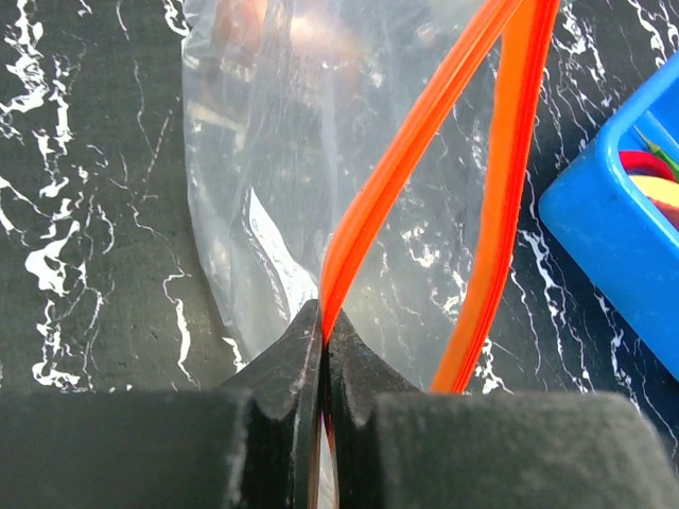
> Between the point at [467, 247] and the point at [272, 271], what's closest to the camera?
point at [272, 271]
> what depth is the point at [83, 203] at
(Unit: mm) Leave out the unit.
354
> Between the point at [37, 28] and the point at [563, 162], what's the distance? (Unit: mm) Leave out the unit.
530
